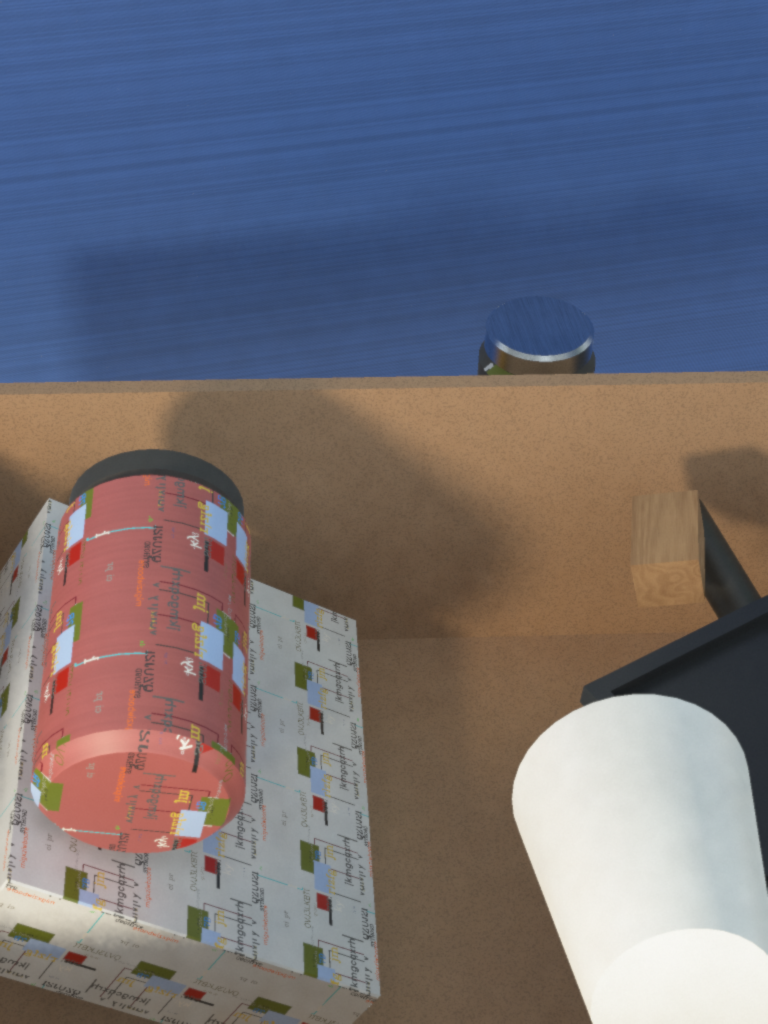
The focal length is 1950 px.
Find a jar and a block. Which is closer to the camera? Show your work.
Jar: pixel (146, 656), depth ≈ 74.1 cm
Block: pixel (667, 549), depth ≈ 87.1 cm
Comparison: 74.1 < 87.1
Closer: jar
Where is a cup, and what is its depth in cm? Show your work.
Location: (650, 861)
Edge pixels: (539, 883), (759, 849)
Apparent size = √((759 - 539)² + (883 - 849)²) = 223 px
Real size ≈ 7.9 cm
Distance = focal length × real size / apparent size = 1950 × 7.9 / 223 = 69.1 cm
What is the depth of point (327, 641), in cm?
94.3
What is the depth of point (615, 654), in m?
1.023
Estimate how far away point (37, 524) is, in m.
0.903
